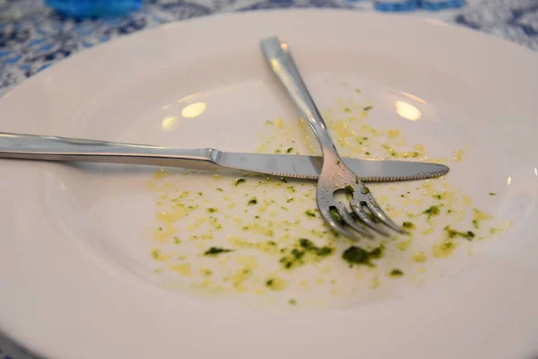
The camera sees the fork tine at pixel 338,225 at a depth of 335 millimetres.
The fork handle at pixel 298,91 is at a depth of 426 millimetres.
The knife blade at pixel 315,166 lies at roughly 373 millimetres from the camera.
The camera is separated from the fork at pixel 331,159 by 373 millimetres.
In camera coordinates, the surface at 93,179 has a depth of 371 millimetres.
